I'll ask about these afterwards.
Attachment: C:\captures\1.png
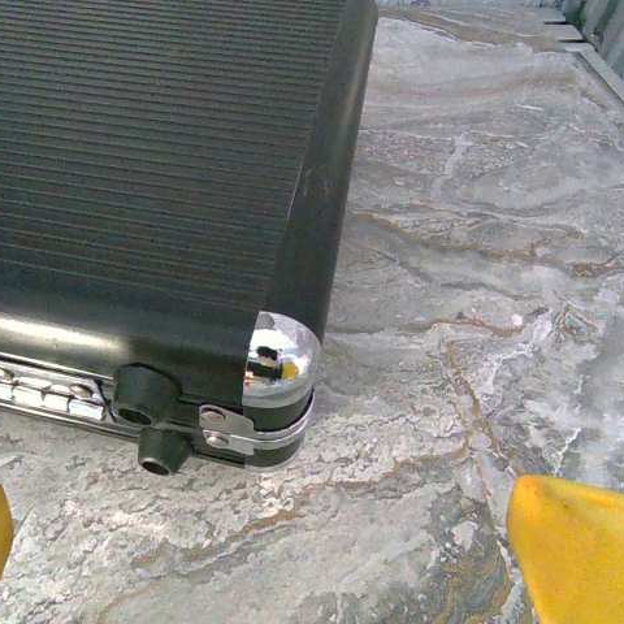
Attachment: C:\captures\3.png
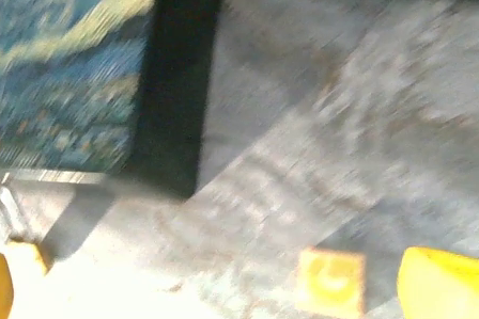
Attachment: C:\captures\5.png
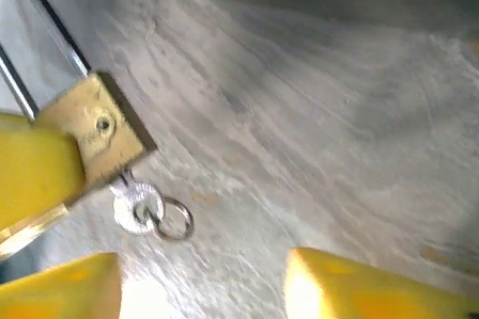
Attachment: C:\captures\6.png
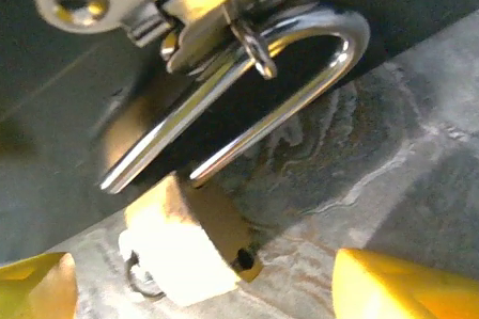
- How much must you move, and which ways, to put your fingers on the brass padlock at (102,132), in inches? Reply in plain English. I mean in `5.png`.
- In the end effector's own frame, reaching the brass padlock at (102,132) takes a move of 1.0 inches left, 0.9 inches up and 1.0 inches forward.
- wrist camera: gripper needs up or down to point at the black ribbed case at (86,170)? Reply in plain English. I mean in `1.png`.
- To point right at the black ribbed case at (86,170), the image-frame shift for the gripper is up.
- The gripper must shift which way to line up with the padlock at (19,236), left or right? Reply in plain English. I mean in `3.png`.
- Measured against the claw, the padlock at (19,236) lies left.
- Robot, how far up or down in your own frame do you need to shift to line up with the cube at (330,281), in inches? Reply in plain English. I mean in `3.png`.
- Relative to where the jaws point in the wrist view, the cube at (330,281) is 3.8 inches down.
